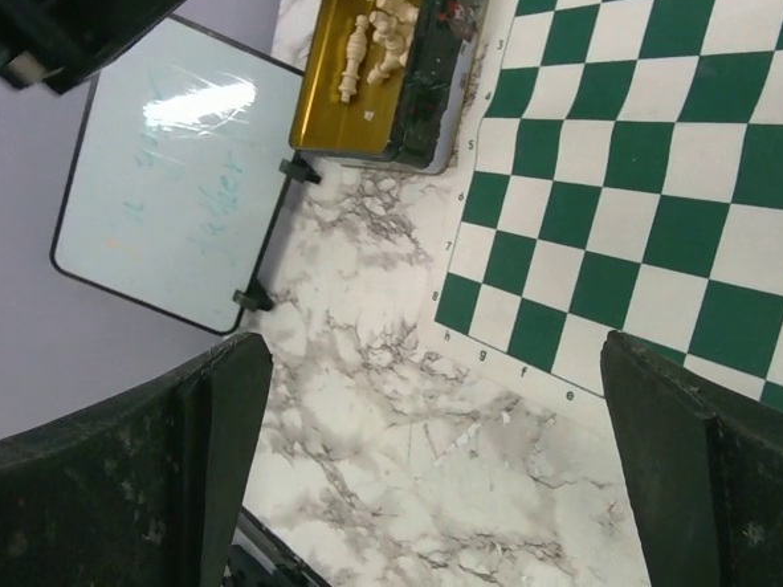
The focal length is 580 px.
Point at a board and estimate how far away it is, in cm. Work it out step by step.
Position in the image: (175, 190)
Edges: (132, 299), (224, 39)
Span in pixels = sqrt((224 - 132)^2 + (299 - 39)^2) = 276 px
Real span: about 28.9 cm
Depth = focal length * real span / span in pixels = 580 * 28.9 / 276 = 60.7 cm
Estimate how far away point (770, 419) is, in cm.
8.8
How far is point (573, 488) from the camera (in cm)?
31.3
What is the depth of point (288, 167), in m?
0.574
